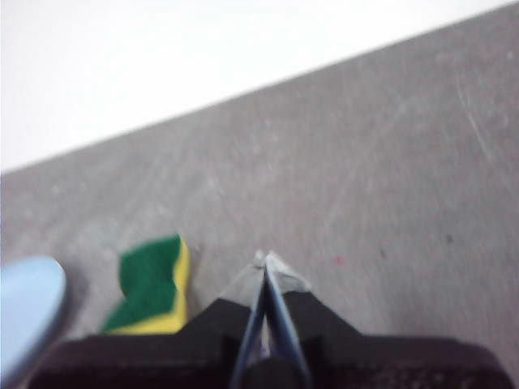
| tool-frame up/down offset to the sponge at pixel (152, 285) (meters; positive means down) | +0.125 |
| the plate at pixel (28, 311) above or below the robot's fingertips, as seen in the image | below |
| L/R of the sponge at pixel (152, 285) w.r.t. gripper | left |
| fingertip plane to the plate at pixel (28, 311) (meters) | 0.214 |
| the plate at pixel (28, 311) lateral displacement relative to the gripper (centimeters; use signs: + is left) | +26.0 |
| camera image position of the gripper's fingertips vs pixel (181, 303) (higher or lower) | higher |
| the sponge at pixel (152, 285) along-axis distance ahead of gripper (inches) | 6.4 |
